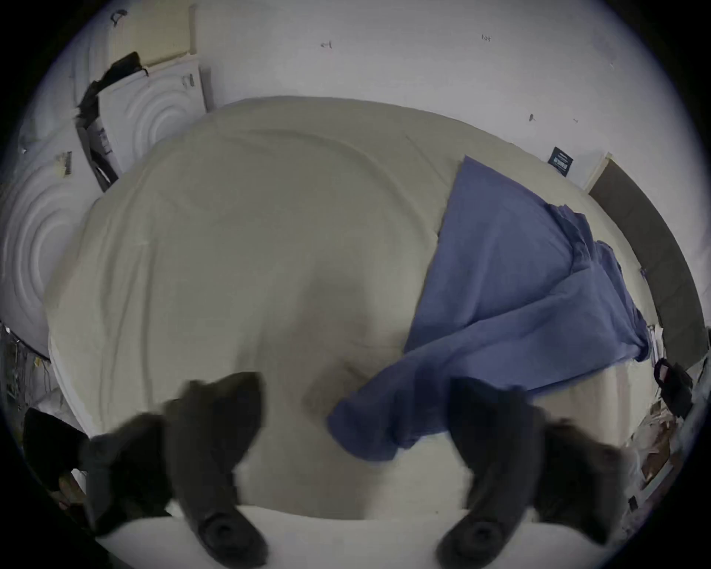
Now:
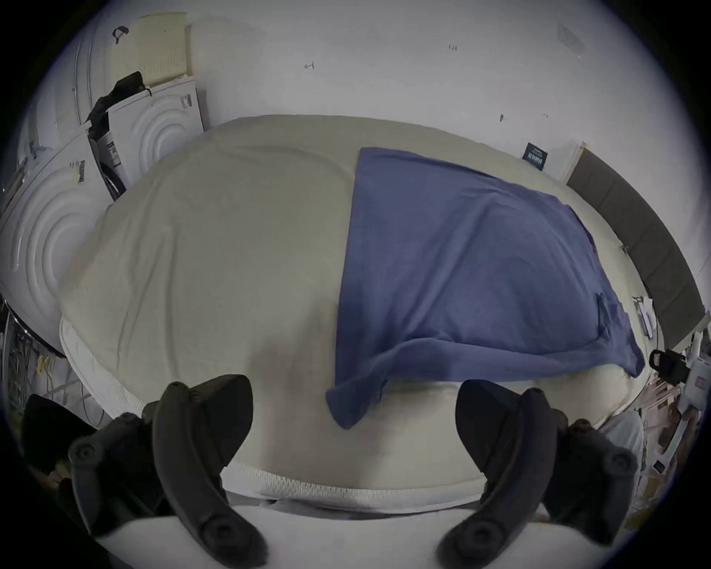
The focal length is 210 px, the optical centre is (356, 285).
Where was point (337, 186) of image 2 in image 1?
[374, 187]
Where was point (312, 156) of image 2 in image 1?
[334, 142]
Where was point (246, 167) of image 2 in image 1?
[247, 154]
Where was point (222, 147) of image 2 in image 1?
[221, 131]
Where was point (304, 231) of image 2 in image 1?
[333, 263]
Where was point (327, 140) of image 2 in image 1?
[350, 125]
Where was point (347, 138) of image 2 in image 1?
[374, 124]
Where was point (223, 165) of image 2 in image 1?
[218, 151]
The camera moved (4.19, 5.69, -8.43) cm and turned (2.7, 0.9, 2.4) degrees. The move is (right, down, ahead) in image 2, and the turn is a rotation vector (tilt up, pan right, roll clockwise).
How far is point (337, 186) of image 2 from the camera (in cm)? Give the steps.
Same point in image 1: (374, 187)
Lens distortion: too large to triangulate
Depth ≈ 30.4 cm
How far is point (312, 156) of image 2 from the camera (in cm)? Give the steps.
Same point in image 1: (334, 142)
Lens distortion: too large to triangulate
Depth ≈ 37.6 cm
